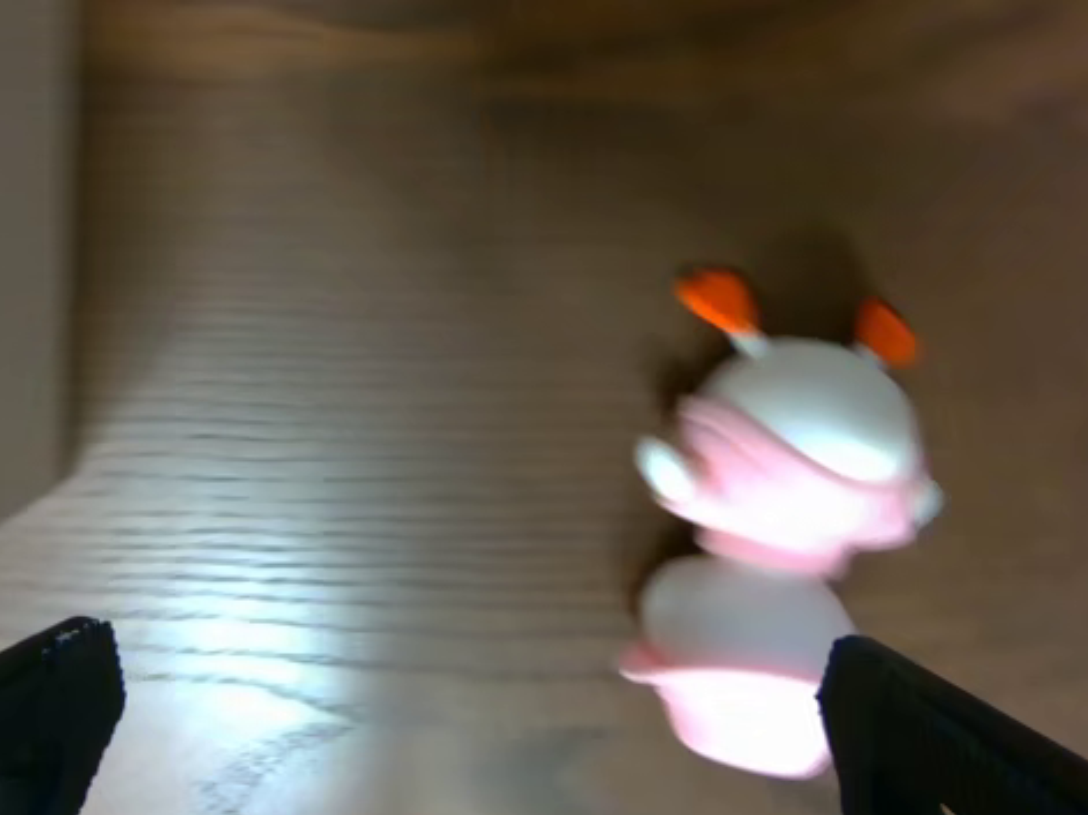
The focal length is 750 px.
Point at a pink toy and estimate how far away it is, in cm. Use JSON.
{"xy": [791, 472], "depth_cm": 16.5}
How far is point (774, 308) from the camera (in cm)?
20.2
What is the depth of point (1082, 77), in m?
0.192
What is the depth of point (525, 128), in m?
0.190
